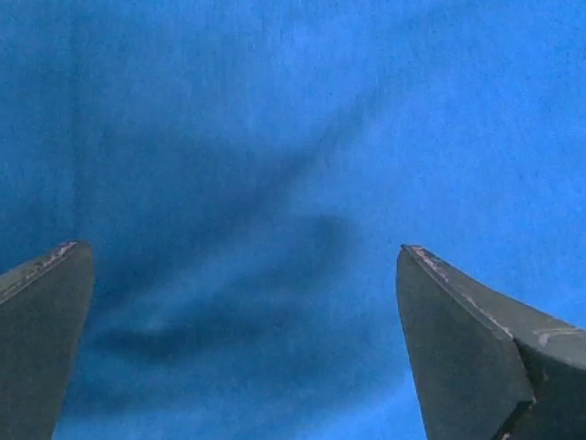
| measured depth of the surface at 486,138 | 183 mm |
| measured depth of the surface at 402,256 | 143 mm |
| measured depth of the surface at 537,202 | 199 mm |
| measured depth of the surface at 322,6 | 152 mm |
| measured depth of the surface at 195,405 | 179 mm |
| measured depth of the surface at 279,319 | 181 mm |
